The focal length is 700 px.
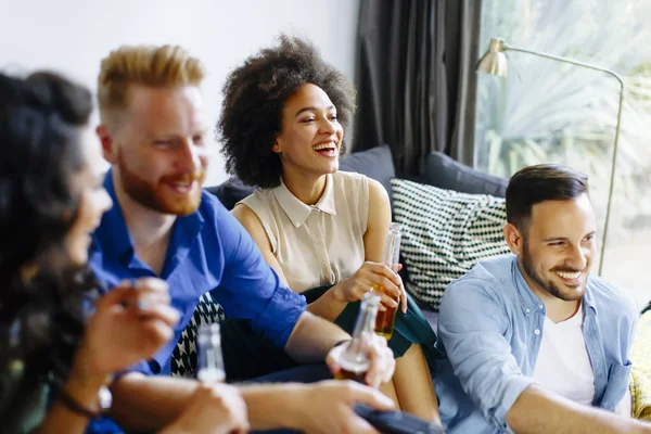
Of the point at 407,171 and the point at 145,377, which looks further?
the point at 407,171

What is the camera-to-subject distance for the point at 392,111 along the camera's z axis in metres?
3.43

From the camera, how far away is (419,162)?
3416 mm

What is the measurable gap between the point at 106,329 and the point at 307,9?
2293mm

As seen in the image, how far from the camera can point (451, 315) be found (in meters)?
1.74

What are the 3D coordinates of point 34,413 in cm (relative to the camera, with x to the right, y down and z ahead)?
(-44, 30, 105)

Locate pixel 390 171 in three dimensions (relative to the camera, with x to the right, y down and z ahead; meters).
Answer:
(0.28, -0.19, 3.03)

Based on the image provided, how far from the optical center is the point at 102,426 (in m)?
1.21

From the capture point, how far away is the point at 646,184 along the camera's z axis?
324 centimetres

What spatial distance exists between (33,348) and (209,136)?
1.69 meters

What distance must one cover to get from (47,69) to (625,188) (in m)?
2.85

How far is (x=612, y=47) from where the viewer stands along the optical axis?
10.3 feet

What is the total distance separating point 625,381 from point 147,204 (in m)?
1.26

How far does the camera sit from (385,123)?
348 cm

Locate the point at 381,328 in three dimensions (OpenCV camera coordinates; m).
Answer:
(0.14, 0.27, 1.71)

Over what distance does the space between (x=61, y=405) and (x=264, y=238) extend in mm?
1009

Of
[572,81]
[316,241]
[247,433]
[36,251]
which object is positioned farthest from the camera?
[572,81]

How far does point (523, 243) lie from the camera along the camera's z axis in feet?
5.88

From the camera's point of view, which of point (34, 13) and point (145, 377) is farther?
point (34, 13)

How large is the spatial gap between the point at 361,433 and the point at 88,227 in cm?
54

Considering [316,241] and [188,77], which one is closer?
[188,77]

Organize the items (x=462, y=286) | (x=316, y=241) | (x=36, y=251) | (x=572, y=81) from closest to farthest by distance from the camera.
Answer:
(x=36, y=251)
(x=462, y=286)
(x=316, y=241)
(x=572, y=81)

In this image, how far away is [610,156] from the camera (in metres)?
3.24
